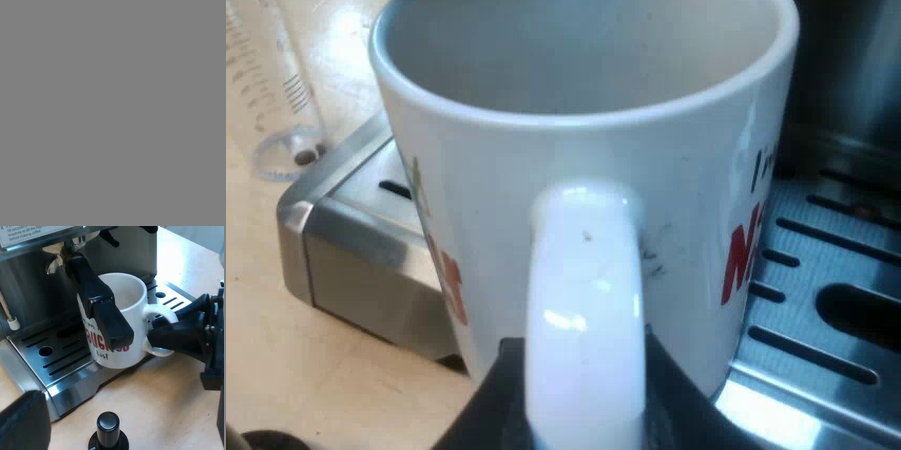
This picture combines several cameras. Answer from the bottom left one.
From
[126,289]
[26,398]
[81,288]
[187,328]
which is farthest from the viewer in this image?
[126,289]

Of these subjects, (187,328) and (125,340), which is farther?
(187,328)

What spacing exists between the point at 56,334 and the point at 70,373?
3.03 inches

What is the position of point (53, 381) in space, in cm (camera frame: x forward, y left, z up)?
(35.3, 7.3, -5.4)

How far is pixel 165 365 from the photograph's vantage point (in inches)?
17.50

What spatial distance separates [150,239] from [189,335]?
250 mm

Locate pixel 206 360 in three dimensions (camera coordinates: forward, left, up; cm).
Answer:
(28.2, -9.6, -2.2)

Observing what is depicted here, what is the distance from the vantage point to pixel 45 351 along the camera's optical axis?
1.298ft

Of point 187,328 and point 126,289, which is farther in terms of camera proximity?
point 126,289

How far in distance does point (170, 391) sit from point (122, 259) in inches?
8.79

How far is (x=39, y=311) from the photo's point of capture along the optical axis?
0.413 meters

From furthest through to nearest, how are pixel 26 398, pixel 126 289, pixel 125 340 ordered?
pixel 126 289 → pixel 125 340 → pixel 26 398

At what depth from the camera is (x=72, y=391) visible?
1.176ft

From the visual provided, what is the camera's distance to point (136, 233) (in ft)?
1.485

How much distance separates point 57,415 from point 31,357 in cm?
8.4

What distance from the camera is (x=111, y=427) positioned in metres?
0.295

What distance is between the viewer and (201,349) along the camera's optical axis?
0.969ft

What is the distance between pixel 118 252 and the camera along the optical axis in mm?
451

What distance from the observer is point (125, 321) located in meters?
0.228

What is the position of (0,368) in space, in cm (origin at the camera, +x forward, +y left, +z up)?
(44.2, 16.9, -4.7)

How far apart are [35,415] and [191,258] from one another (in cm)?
67.1

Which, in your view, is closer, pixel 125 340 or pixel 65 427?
pixel 125 340

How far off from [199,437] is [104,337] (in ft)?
0.709
